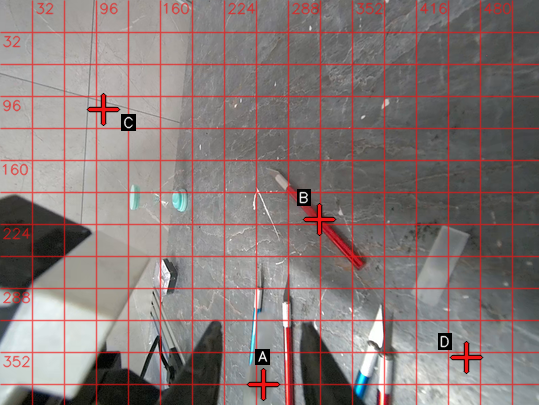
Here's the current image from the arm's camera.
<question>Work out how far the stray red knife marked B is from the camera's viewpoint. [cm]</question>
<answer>19.1 centimetres.</answer>
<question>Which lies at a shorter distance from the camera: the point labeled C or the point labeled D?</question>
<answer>The point labeled D.</answer>
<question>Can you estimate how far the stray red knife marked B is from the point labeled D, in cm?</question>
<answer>11.2 centimetres.</answer>
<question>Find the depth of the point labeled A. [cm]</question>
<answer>24.4 centimetres.</answer>
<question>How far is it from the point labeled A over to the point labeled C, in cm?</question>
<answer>58.0 centimetres.</answer>
